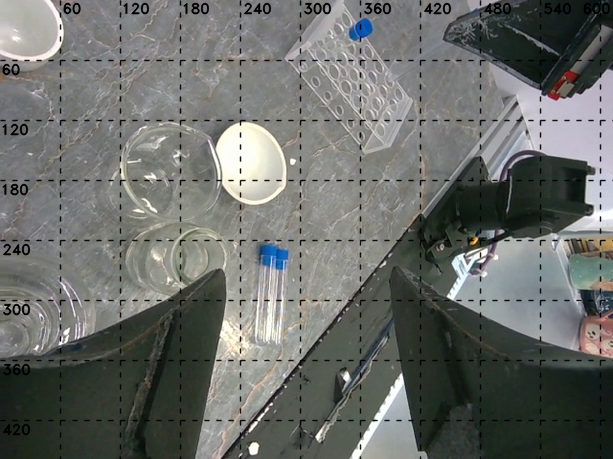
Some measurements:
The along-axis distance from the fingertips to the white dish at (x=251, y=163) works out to 16 centimetres.
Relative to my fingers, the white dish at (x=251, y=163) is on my left.
